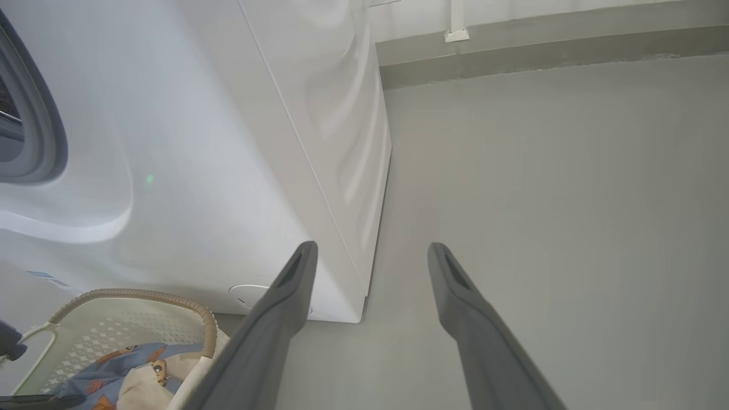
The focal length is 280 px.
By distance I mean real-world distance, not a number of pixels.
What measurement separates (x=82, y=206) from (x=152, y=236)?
0.102 meters

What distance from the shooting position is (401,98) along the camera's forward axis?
0.874 meters

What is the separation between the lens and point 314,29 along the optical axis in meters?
0.259

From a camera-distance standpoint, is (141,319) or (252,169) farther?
(141,319)

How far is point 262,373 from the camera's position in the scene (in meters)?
0.063

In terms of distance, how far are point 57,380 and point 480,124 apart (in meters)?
0.921

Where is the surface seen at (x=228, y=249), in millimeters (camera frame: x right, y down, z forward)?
(-140, 23, 286)

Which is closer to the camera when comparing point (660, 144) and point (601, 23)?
point (660, 144)

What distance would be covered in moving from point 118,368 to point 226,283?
0.209 metres

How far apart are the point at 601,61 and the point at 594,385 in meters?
0.885

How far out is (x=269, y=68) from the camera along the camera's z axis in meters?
0.190

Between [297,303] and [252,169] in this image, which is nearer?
[297,303]

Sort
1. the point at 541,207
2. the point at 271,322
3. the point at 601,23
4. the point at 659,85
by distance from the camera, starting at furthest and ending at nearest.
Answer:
the point at 601,23
the point at 659,85
the point at 541,207
the point at 271,322

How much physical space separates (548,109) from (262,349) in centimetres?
84.1

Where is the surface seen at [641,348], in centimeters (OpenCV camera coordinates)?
(33.9, 14.8, 32.5)

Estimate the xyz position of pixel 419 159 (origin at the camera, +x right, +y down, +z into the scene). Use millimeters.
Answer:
(129, -159, 656)

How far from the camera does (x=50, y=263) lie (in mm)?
408

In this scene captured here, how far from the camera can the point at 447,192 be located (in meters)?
0.568

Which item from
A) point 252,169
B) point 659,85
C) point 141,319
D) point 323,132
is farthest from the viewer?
point 659,85

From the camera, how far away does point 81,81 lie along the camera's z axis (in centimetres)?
17.9

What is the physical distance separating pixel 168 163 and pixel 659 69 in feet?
3.645

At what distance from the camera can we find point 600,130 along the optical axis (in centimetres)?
58.8

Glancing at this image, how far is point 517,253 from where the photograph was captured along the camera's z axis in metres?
0.445
